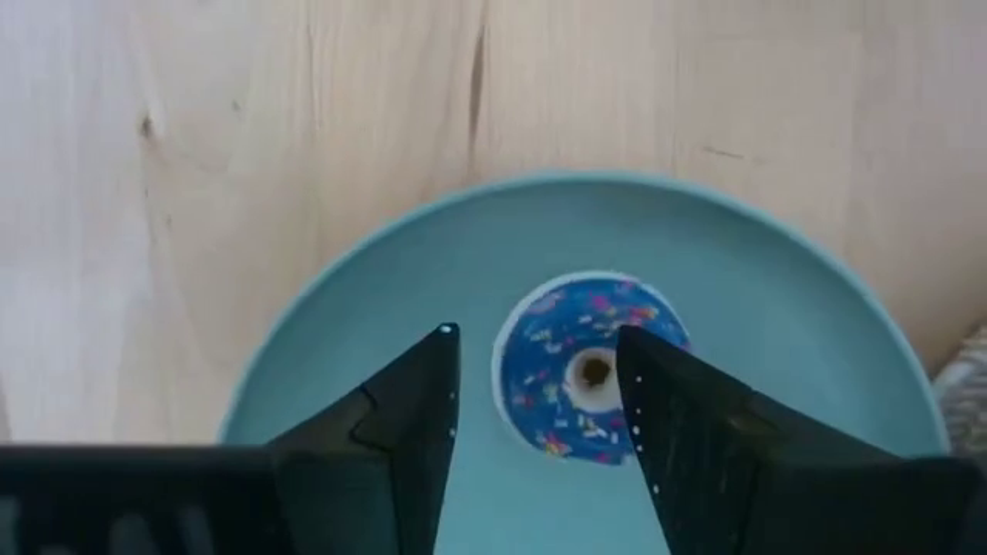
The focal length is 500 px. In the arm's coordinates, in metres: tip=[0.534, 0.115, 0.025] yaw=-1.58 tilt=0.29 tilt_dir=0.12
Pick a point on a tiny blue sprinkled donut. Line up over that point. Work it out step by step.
Tiny blue sprinkled donut: at (586, 367)
Where the gripper would land: (538, 357)
Offset right in the picture ≈ 0.012 m
Offset up in the picture ≈ -0.003 m
Picture right, in the arm's axes = (cos(yaw), sin(yaw)) = (cos(-1.58), sin(-1.58)) = (-0.009, -1.000)
Picture up, in the arm's axes = (-sin(yaw), cos(yaw)) = (1.000, -0.009)
Move = offset right × picture right + offset up × picture up = 0.012 × (-0.009, -1.000) + (-0.003) × (1.000, -0.009) = (-0.003, -0.012) m
New position = tip + move = (0.534, 0.115) + (-0.003, -0.012) = (0.531, 0.103) m
Distance to move = √((-0.003)² + (-0.012)²) = 0.012 m
Lined up already (within 0.02 m)? 0.012 < 0.02, so yes
